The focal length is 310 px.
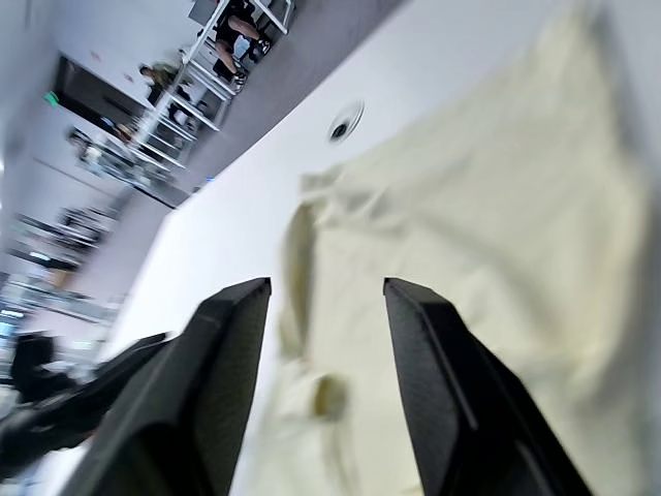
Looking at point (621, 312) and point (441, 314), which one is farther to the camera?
point (621, 312)

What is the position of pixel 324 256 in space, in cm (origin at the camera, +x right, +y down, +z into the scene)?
(-0.7, -0.9, 32.2)

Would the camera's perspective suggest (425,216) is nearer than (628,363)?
No

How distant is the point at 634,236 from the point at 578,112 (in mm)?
99

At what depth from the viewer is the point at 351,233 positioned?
31.2cm

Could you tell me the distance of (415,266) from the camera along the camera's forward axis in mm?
240

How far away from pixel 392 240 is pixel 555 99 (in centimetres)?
14.8

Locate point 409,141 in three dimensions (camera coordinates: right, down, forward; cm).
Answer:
(7.6, -12.1, 30.6)

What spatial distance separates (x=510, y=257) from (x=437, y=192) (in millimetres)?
87

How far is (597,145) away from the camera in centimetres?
18.7

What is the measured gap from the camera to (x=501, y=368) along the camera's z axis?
2.40 inches

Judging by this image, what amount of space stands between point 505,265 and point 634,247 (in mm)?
59

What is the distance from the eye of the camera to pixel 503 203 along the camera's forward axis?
0.214 m

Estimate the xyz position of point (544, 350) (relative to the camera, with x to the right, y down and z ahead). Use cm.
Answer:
(10.7, 4.3, 15.8)

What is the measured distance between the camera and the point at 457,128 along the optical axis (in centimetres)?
26.8

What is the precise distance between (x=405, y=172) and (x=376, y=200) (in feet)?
0.123

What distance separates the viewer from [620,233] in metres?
0.159

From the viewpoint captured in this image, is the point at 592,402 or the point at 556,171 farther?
the point at 556,171

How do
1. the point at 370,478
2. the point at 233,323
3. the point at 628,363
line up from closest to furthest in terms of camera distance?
the point at 233,323 < the point at 628,363 < the point at 370,478

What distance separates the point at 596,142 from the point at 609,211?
0.052 metres

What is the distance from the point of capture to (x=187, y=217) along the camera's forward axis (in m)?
0.746

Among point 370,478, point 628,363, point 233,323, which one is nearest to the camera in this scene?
point 233,323

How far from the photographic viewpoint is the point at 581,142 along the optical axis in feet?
0.636
